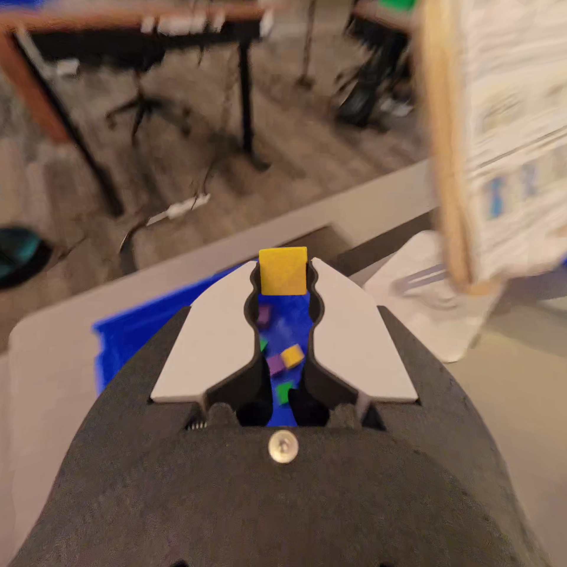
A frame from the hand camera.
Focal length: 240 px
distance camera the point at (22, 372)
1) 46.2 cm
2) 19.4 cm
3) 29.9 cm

3

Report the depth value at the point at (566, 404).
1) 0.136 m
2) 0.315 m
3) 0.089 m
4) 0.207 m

2

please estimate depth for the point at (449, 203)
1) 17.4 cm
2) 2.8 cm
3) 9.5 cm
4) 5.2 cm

1

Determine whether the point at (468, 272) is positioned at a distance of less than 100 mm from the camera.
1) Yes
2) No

2

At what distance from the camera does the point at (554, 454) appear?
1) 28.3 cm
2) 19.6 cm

1

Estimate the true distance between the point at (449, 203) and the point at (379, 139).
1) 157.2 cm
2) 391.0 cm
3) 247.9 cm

3

